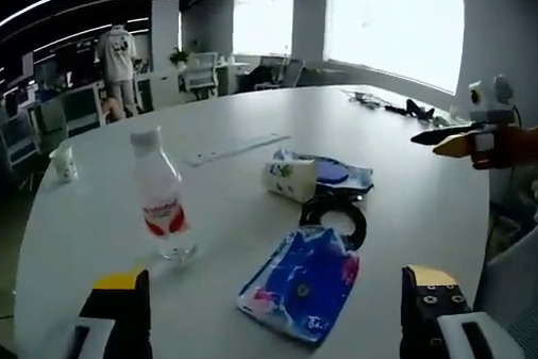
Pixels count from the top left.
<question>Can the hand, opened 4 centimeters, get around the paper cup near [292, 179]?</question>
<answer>No.</answer>
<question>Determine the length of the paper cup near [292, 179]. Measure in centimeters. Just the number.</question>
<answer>9.2</answer>
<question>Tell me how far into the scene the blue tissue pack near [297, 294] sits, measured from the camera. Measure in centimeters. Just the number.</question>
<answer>21.1</answer>
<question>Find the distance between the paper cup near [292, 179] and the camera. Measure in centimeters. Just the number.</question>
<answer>35.2</answer>
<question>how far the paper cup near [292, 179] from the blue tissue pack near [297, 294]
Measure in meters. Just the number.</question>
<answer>0.184</answer>
